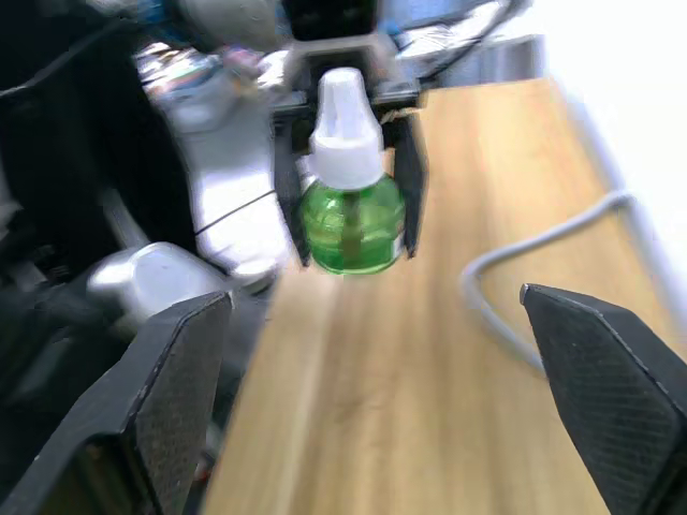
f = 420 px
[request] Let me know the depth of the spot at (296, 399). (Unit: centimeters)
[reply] 28.5 cm, roughly.
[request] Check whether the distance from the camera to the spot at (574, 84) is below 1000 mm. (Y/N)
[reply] Y
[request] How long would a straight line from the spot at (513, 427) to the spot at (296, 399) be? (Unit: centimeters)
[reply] I'd say 13.9 cm.
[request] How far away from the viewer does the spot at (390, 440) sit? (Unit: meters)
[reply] Estimated at 0.256 m.
